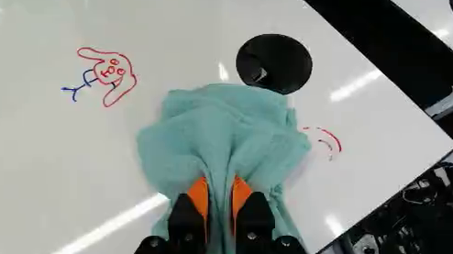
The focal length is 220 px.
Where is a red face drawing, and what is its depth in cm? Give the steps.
Position in the image: (112, 69)
Edges: (95, 76), (128, 60)
Span in the image = sqrt((128 - 95)^2 + (76 - 60)^2) = 37 px
Actual span: about 4.4 cm
Depth = focal length * actual span / span in the image = 220 * 4.4 / 37 = 26.2 cm
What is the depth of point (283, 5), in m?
0.291
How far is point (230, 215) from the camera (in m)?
0.159
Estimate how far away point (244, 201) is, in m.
0.152
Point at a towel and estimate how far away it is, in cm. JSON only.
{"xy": [215, 131], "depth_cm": 19.5}
